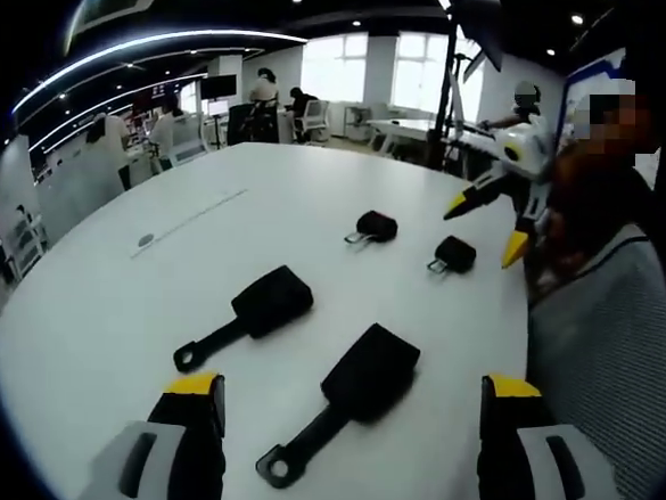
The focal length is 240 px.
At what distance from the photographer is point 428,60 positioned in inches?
120.77

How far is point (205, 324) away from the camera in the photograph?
22.3 centimetres

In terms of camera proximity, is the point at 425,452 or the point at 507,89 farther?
the point at 507,89

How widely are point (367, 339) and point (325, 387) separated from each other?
5.1 centimetres

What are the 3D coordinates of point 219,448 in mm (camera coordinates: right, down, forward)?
(-40, 64, 53)

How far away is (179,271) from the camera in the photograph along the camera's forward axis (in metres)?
0.29

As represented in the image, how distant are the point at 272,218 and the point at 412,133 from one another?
1.75 meters

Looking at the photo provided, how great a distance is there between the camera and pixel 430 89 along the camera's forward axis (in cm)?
332.8

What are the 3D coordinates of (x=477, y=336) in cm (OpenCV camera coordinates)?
(14.8, 8.8, 20.4)

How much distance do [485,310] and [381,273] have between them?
134mm

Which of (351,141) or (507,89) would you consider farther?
(351,141)

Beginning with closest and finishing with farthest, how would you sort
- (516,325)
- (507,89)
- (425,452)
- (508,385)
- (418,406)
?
(508,385) → (425,452) → (418,406) → (516,325) → (507,89)

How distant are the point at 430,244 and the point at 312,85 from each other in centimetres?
550.4

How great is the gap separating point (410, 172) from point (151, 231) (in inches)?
25.61

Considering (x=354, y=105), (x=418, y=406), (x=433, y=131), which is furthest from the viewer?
(x=354, y=105)

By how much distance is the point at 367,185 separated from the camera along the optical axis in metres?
0.53

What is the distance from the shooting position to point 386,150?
7.025ft

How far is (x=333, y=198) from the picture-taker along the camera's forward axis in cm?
46.0

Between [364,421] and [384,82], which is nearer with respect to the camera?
[364,421]

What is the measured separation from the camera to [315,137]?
14.130ft

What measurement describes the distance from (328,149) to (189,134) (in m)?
2.14

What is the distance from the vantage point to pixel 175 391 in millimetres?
68

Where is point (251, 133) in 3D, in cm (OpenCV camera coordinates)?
(-100.1, -139.4, 254.3)
